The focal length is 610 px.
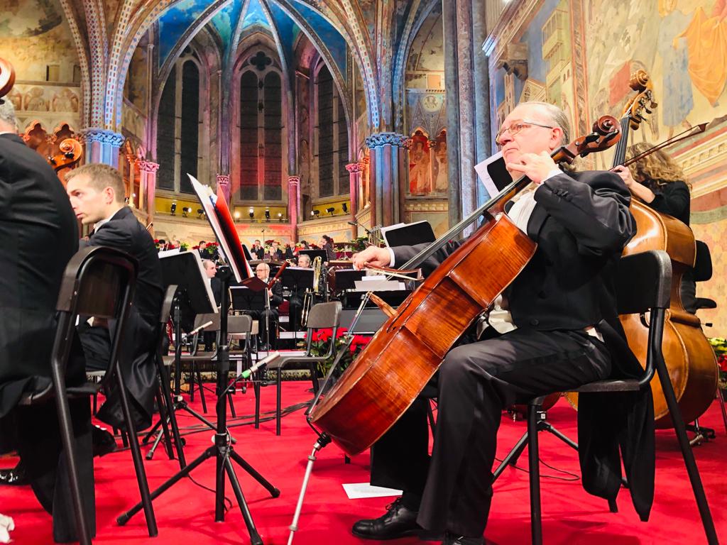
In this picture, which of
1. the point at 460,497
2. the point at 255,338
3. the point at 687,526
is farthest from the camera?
the point at 255,338

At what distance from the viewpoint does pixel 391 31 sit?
753 inches

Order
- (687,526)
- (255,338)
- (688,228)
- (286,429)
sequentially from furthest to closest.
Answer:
(255,338), (286,429), (688,228), (687,526)

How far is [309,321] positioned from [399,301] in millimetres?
803

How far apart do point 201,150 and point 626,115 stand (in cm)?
2358

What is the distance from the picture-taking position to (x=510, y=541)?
208cm

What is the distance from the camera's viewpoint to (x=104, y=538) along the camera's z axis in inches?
85.1

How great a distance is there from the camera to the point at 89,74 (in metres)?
17.8

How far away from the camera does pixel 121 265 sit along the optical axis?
2008 millimetres

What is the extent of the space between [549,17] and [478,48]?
250 cm

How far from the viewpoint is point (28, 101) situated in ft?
57.4

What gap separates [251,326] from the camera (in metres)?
6.35

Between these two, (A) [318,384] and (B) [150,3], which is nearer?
(A) [318,384]

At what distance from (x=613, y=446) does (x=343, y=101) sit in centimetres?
2242

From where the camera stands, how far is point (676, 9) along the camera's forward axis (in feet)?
16.3

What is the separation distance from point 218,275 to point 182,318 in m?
2.19

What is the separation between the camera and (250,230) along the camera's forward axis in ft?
82.4

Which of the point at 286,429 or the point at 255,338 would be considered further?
the point at 255,338

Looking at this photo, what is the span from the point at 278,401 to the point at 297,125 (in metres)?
22.3

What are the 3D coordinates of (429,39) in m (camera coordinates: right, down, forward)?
(2.13, -7.49, 19.64)

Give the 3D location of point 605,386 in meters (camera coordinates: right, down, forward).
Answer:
(0.75, 0.35, 1.89)

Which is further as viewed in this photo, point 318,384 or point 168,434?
point 318,384

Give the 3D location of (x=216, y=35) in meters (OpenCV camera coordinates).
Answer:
(-6.06, -9.74, 25.16)
